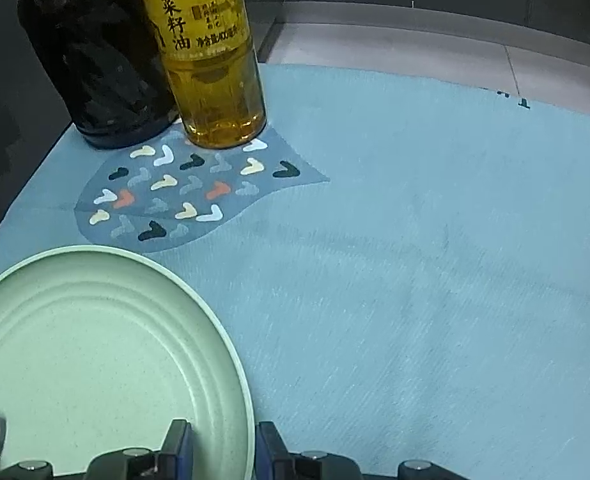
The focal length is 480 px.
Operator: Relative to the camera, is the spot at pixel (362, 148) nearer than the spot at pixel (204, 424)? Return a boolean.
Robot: false
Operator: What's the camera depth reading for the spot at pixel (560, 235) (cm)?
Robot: 23.8 cm
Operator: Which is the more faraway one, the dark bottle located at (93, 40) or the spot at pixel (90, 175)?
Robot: the spot at pixel (90, 175)
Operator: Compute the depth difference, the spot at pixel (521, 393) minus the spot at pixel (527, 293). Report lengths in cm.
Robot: -3.1 cm
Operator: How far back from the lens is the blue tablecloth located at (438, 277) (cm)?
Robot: 22.6 cm
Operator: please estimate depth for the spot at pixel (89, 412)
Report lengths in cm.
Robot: 14.9 cm
